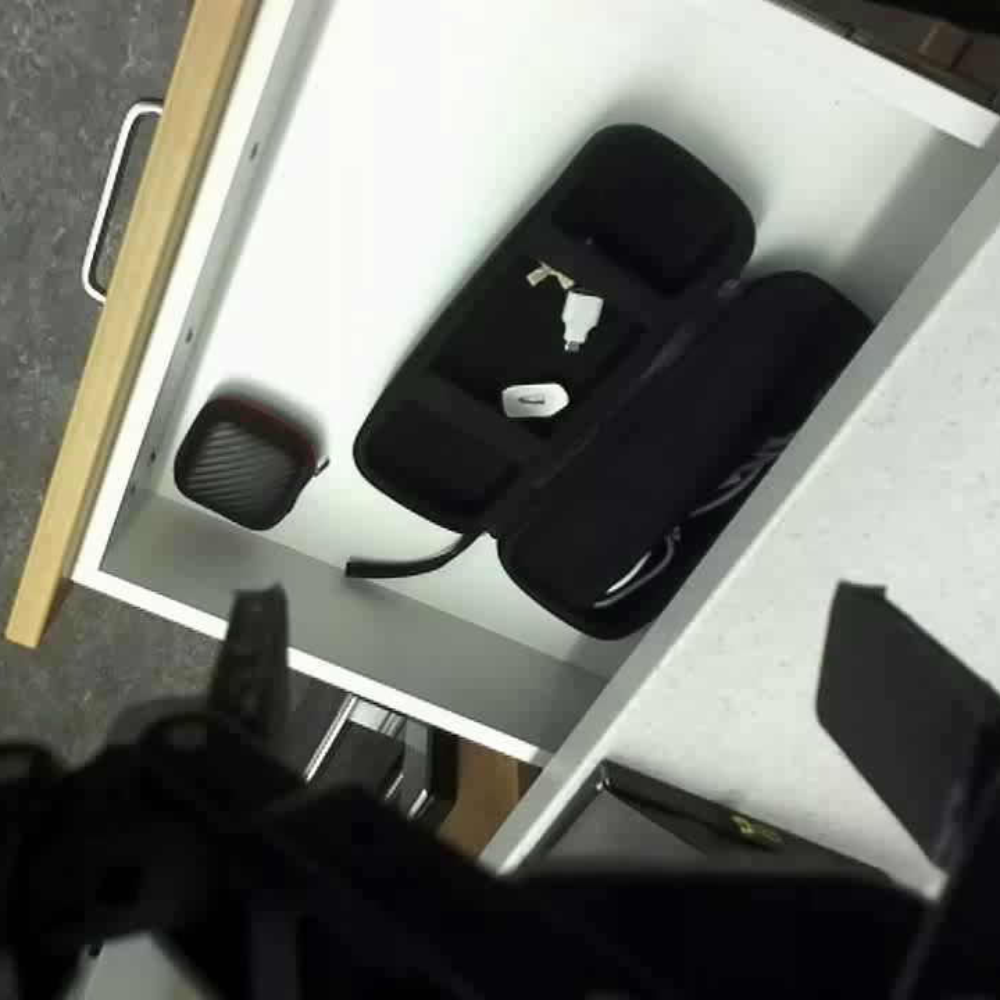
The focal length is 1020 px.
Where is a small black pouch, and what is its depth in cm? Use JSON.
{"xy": [249, 463], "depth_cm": 59.5}
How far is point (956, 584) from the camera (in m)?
0.439
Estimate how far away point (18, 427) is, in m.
1.438
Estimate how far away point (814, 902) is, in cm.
9.2
